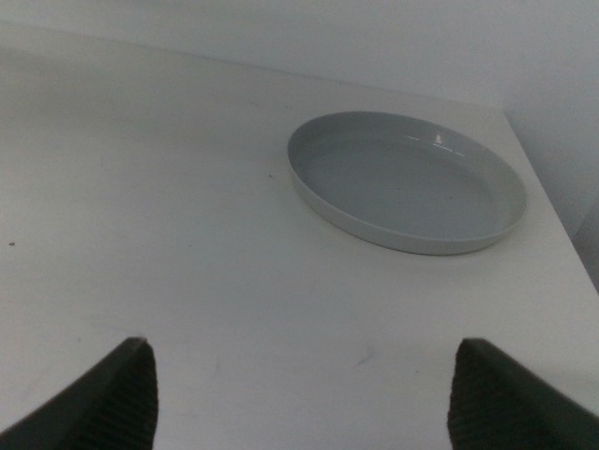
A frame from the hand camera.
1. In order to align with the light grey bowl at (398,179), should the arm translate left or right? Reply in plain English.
To grasp the light grey bowl at (398,179), the jaws have to slide right.
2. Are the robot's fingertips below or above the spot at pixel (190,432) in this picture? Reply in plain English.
The robot's fingertips appear above the spot at pixel (190,432) in the picture.
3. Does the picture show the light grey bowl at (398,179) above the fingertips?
Yes.
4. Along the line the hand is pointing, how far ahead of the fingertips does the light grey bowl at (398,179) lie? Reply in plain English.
The forward offset of the light grey bowl at (398,179) from the gripper's fingertips along the tool axis is 13.4 inches.
